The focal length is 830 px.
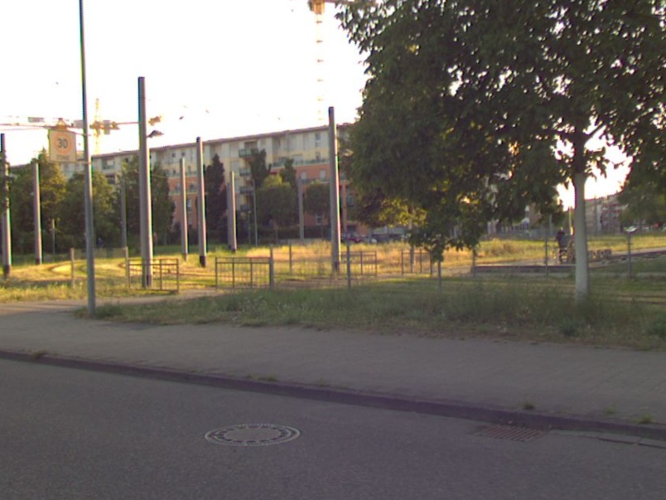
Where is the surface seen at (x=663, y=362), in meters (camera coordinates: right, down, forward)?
(3.55, 1.17, 8.95)

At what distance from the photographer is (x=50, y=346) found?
40.5ft

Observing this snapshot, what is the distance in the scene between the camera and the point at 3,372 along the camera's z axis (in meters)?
10.6

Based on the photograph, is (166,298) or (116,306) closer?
(116,306)

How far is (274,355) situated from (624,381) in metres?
4.34

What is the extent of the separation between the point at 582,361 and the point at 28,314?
1232 centimetres

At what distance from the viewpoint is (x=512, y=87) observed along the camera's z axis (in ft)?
37.7

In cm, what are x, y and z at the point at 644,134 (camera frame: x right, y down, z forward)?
(460, -165, 1226)

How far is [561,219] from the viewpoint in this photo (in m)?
13.4

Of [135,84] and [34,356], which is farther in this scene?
[135,84]

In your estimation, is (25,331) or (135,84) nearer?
(25,331)

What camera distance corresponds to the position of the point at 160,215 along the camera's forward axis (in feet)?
241

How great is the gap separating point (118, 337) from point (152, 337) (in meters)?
0.57

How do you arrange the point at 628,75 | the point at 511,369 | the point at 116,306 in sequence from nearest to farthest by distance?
the point at 511,369
the point at 628,75
the point at 116,306

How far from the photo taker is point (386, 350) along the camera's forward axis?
34.7 feet

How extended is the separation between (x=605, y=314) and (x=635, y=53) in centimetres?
373

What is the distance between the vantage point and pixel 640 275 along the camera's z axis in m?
23.9

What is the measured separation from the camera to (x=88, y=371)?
10459 millimetres

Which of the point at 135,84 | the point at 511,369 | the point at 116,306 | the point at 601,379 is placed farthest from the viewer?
the point at 135,84

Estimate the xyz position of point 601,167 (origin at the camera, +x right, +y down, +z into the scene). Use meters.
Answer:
(4.37, -1.30, 13.50)

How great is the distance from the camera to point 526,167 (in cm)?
1177

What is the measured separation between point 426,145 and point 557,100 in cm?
200

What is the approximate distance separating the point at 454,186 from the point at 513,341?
5.25 metres
